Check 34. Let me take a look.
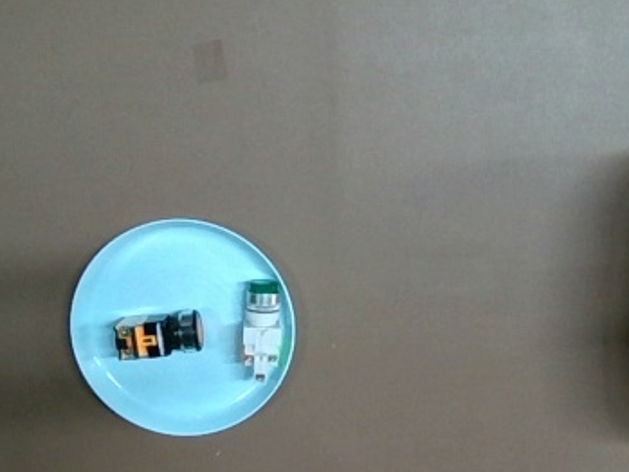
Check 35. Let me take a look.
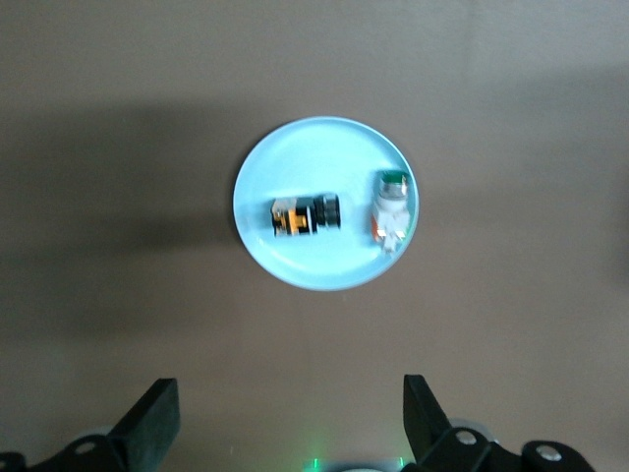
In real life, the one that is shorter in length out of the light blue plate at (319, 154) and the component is the component.
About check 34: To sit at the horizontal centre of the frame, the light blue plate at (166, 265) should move right.
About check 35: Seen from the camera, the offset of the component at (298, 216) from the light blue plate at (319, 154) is 2.1 cm to the left, 6.0 cm down and 0.5 cm back.
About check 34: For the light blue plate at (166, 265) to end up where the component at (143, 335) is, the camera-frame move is 1.6 cm to the left, 5.7 cm down and 1.7 cm back.
